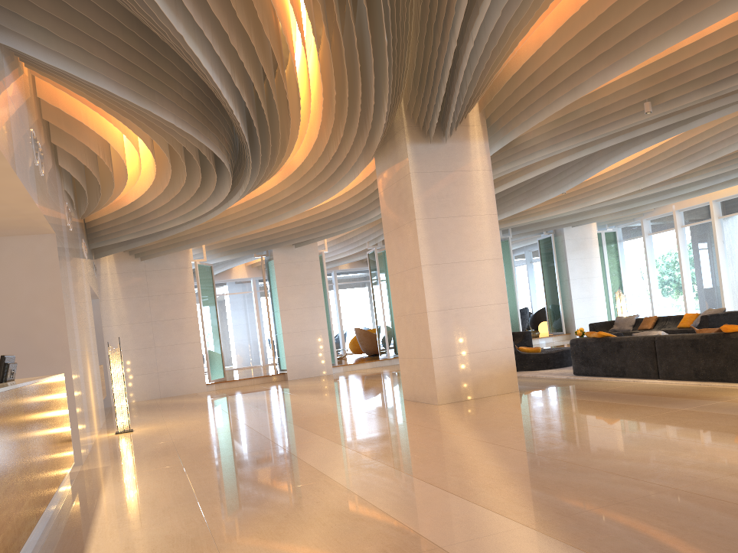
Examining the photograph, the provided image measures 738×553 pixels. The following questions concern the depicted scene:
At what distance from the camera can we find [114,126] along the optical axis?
31.0 feet

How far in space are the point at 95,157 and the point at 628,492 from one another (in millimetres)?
8887

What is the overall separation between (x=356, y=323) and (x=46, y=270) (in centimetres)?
1950

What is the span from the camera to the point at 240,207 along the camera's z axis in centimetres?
1404

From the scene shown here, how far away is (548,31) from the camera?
7.23 metres

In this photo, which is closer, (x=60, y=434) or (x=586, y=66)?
(x=60, y=434)

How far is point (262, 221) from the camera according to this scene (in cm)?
1418

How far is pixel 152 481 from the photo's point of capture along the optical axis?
6020 millimetres

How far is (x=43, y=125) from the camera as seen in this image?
7847 millimetres

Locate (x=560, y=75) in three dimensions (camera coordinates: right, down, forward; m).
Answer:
(2.19, -2.30, 7.89)

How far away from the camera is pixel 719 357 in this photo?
25.2 ft

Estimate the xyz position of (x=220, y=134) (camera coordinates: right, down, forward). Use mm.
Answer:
(-1853, -1766, 8693)

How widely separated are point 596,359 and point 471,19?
18.6 ft

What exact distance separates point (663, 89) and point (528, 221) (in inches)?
392

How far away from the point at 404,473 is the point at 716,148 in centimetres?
1025

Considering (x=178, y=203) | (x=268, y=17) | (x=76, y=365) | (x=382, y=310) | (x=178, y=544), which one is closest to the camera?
(x=178, y=544)

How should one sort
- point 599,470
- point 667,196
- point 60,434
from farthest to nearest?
point 667,196
point 60,434
point 599,470

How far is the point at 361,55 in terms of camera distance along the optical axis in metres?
8.53

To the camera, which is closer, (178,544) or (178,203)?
(178,544)

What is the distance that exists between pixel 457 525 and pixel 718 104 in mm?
7802

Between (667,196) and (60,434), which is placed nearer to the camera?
(60,434)

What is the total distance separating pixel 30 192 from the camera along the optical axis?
5.93 m

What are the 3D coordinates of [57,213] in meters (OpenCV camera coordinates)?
(-3.69, -0.74, 8.19)
